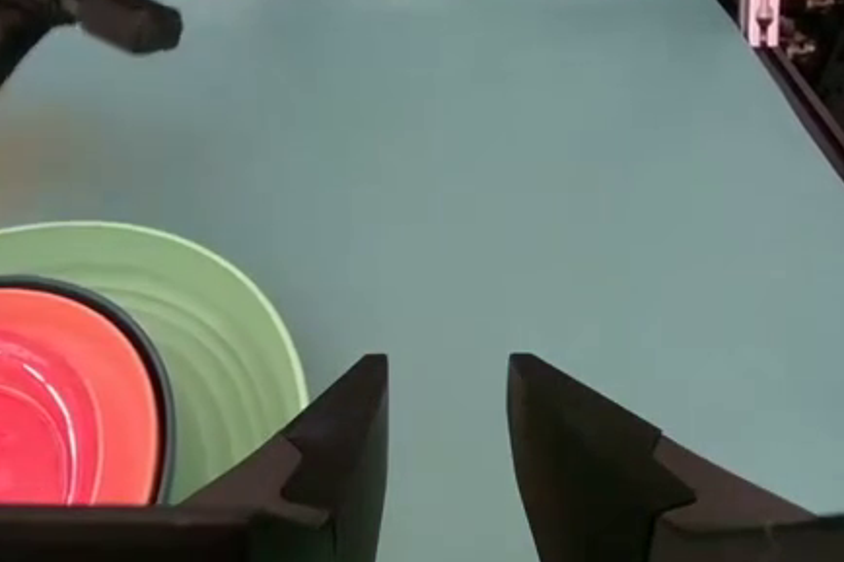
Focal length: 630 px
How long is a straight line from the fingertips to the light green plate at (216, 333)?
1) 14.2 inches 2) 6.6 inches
2

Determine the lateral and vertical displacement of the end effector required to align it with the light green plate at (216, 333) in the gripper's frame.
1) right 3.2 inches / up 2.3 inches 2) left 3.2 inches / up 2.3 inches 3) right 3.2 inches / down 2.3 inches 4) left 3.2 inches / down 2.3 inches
4

